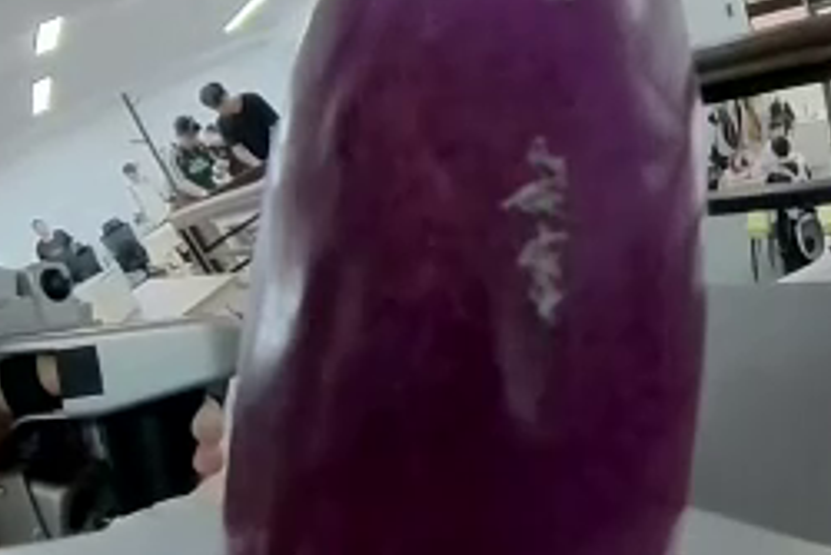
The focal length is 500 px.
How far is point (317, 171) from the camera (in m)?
0.061
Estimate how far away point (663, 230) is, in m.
0.062
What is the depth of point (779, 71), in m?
0.566
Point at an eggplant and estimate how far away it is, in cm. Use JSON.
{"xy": [467, 314], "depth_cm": 5.6}
